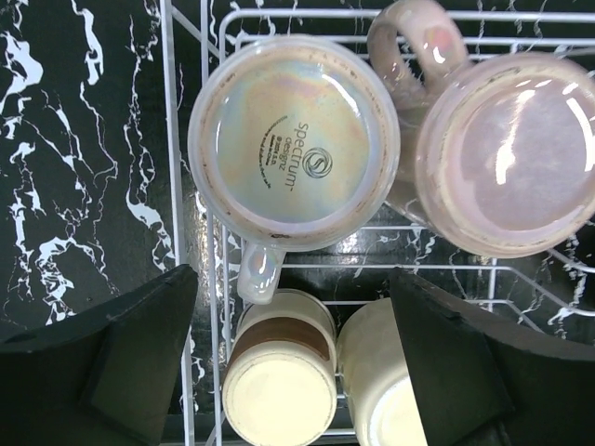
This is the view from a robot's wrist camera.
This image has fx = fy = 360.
### For the dish rack at column 224, row 37 to end up at the plain cream cup at column 373, row 366, does it shift right or left?
right

### are your jaws right of the pinkish mug at column 496, row 172?
No

### To end up at the pinkish mug at column 496, row 172, does the dish rack at column 224, row 37 have to move farther from the camera or closer to it?
closer

### Is the dish rack at column 224, row 37 located up or down from the pinkish mug at column 496, row 172, as seen in the picture?
up

### In this photo, would you say the plain cream cup at column 373, row 366 is down or up from the dish rack at column 224, row 37?
down

